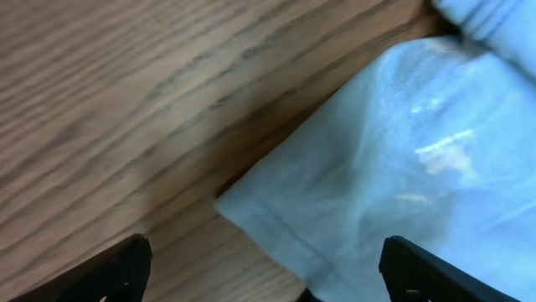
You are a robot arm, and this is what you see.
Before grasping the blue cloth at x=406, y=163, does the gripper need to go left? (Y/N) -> N
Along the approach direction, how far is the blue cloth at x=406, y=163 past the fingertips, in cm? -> 3.6 cm forward.
